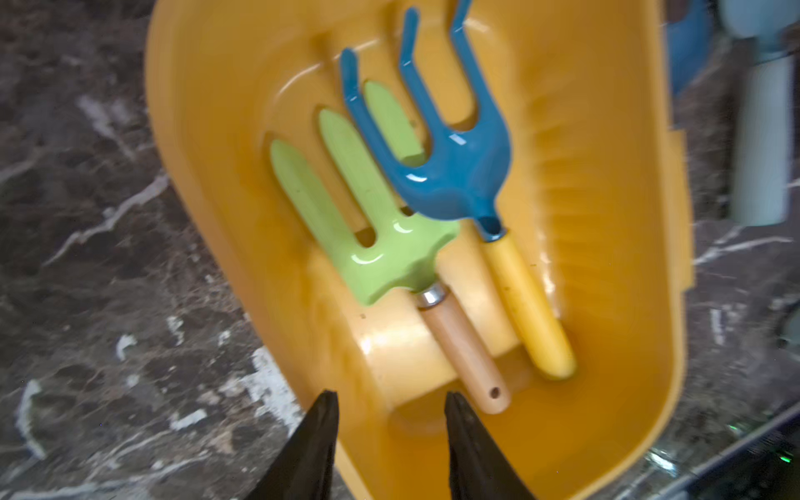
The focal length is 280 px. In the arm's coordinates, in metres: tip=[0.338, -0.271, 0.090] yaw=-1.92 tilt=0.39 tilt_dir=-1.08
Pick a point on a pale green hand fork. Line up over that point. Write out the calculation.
Pale green hand fork: at (398, 263)
Spot straight below the gripper: (358, 320)
Gap right in the image ≈ 0.021 m
Gap up in the image ≈ 0.032 m
Image right, in the arm's axes = (cos(yaw), sin(yaw)) = (cos(-1.92), sin(-1.92)) = (-0.342, -0.940)
Image up, in the arm's axes = (-sin(yaw), cos(yaw)) = (0.940, -0.342)
Move = gap right * image right + gap up * image up = 0.021 * (-0.342, -0.940) + 0.032 * (0.940, -0.342) = (0.023, -0.031) m
New position = tip + move = (0.338, -0.271) + (0.023, -0.031) = (0.361, -0.302) m
Length of the move = sqrt(0.023^2 + (-0.031)^2) = 0.039 m
Lined up before the move (within 0.02 m)? 0.039 >= 0.02, so no
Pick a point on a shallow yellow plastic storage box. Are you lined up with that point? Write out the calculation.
Shallow yellow plastic storage box: at (348, 351)
Spot straight below the gripper: (358, 320)
Gap right in the image ≈ -0.007 m
Gap up in the image ≈ -0.012 m
Image right, in the arm's axes = (cos(yaw), sin(yaw)) = (cos(-1.92), sin(-1.92)) = (-0.342, -0.940)
Image up, in the arm's axes = (-sin(yaw), cos(yaw)) = (0.940, -0.342)
Move = gap right * image right + gap up * image up = -0.007 * (-0.342, -0.940) + (-0.012) * (0.940, -0.342) = (-0.009, 0.011) m
New position = tip + move = (0.338, -0.271) + (-0.009, 0.011) = (0.329, -0.260) m
Length of the move = sqrt((-0.009)^2 + 0.011^2) = 0.014 m
Lined up (within 0.02 m)? 0.014 < 0.02, so yes
